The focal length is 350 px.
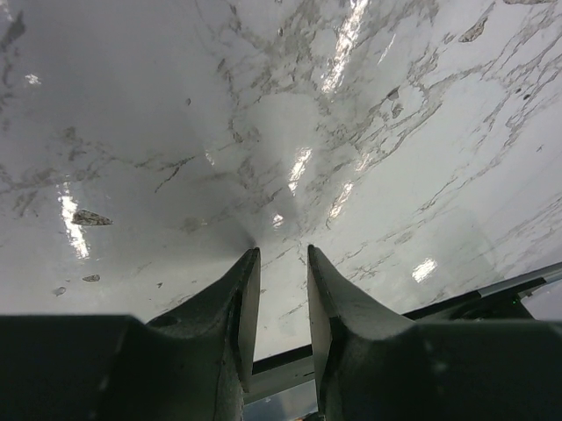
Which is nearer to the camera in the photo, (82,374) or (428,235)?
(82,374)

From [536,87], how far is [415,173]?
0.056 metres

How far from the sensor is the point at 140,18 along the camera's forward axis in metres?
0.067

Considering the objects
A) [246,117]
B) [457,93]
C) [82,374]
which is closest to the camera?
[82,374]

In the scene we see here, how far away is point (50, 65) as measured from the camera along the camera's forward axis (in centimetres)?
6.8

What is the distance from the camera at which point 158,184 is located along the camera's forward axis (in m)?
0.103

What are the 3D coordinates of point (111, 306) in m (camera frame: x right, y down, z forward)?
(-0.074, 0.040, 0.145)

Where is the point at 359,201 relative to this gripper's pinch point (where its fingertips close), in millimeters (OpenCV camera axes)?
(34, -23, 4)

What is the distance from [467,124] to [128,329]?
0.473ft

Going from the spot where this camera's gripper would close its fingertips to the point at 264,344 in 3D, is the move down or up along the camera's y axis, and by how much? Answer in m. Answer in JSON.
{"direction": "down", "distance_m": 0.086}

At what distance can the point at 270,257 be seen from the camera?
16.4cm

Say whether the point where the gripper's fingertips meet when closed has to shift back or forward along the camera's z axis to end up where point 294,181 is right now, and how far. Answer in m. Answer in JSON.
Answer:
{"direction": "back", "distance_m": 0.024}

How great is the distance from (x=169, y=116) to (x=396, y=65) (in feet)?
0.218

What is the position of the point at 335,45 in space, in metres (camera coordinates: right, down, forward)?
(0.013, -0.043, 0.088)

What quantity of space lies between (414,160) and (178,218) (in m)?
0.098

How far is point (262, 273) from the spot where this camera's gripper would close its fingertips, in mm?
29

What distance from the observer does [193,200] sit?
0.113 m

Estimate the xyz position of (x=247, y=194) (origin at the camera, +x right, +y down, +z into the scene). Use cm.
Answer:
(-1.4, -0.6, 12.1)

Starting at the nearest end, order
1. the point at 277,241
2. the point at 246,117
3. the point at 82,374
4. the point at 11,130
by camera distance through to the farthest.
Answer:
the point at 82,374 → the point at 11,130 → the point at 246,117 → the point at 277,241

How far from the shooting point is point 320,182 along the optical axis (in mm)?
132

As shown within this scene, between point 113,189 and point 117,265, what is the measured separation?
4.0 cm

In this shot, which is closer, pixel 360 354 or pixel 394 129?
pixel 360 354

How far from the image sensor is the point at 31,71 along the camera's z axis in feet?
0.221

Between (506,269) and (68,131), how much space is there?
45.6cm

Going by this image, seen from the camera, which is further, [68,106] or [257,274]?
[257,274]

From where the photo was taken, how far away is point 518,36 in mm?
110

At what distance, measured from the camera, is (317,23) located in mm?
82
